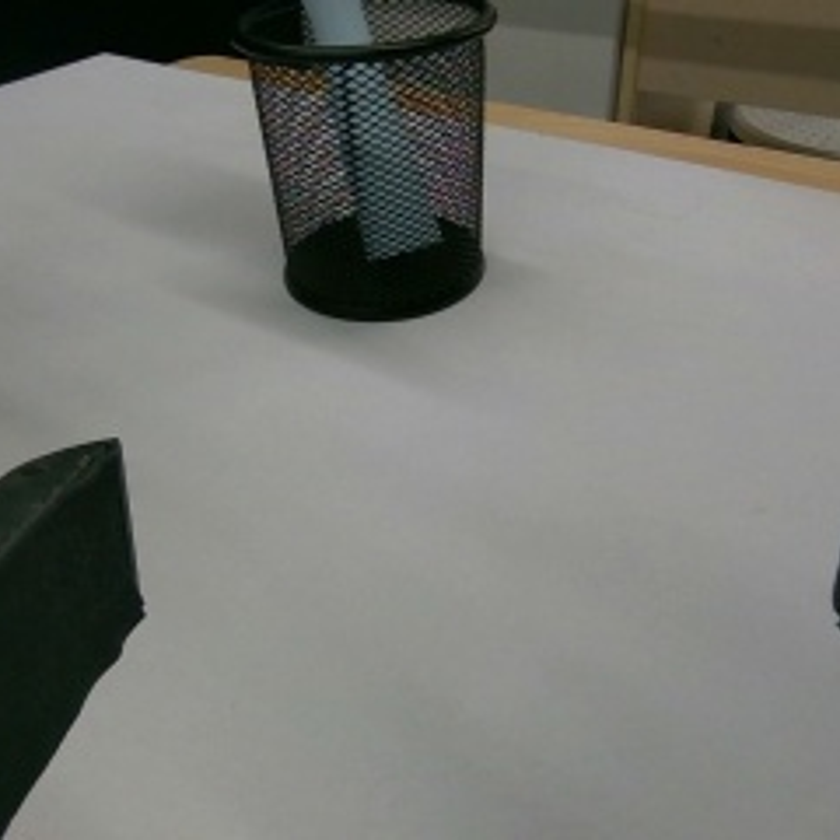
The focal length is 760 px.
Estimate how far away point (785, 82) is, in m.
1.279
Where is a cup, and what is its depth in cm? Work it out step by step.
Pixel: (386, 194)
Edges: (267, 161), (481, 161)
Size in pixels = 481 − 267 = 214 px
Physical size ≈ 7.6 cm
Depth = focal length × physical size ÷ size in pixels = 760 × 7.6 ÷ 214 = 27.0 cm
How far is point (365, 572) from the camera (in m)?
0.197
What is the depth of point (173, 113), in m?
0.496
